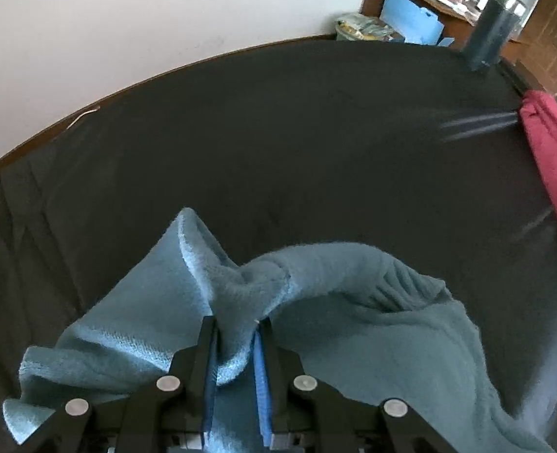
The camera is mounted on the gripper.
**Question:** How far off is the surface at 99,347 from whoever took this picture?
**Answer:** Around 11.8 cm.

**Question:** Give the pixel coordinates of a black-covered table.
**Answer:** 289,135

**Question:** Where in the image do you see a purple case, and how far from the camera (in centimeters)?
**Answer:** I don't see any purple case in this image.

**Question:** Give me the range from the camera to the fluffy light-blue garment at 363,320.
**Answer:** Around 16.1 cm.

